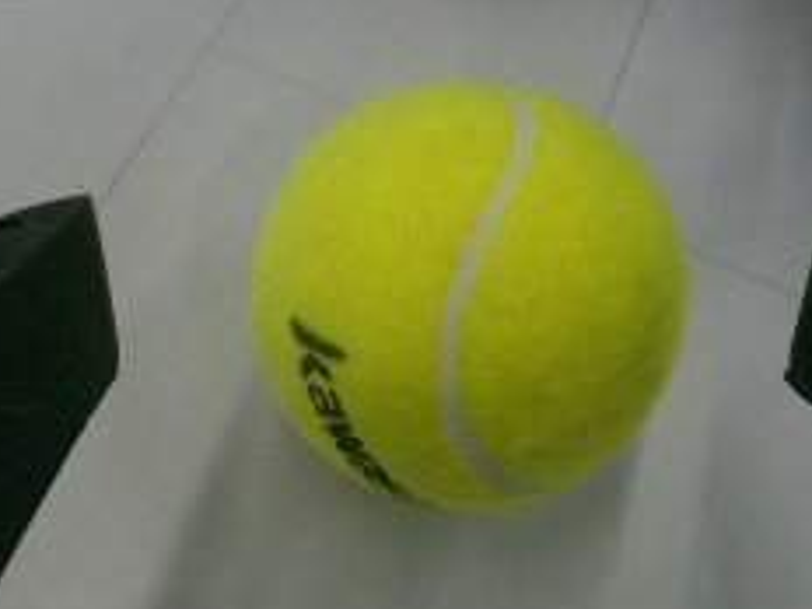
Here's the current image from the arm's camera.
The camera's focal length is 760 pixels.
[request] Estimate the tennis ball's real width, not how big it looks in the image. A rough figure will do. Reply in plain English.
[reply] The width of the tennis ball is 61 mm.
